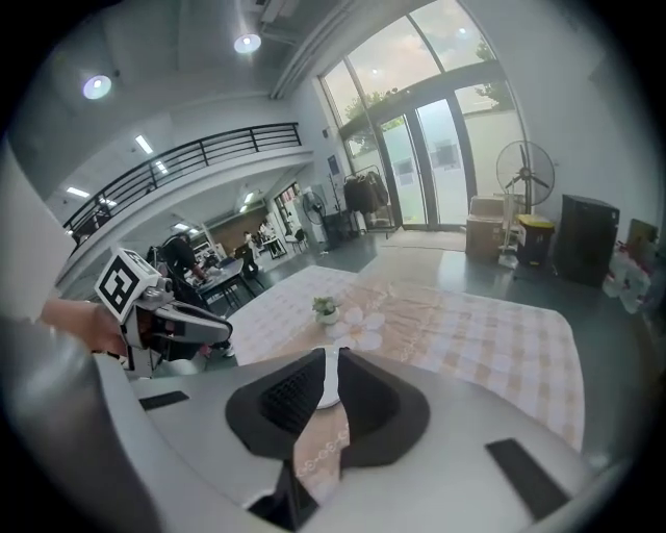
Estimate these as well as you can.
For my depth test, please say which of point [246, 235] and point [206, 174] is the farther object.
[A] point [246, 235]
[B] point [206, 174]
A
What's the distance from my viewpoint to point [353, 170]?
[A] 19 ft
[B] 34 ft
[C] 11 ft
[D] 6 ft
C
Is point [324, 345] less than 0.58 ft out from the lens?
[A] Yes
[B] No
B
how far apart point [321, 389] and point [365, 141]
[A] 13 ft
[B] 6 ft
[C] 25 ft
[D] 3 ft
A
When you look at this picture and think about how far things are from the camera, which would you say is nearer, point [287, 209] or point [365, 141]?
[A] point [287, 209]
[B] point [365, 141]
B
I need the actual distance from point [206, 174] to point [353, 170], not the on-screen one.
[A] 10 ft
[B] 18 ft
A
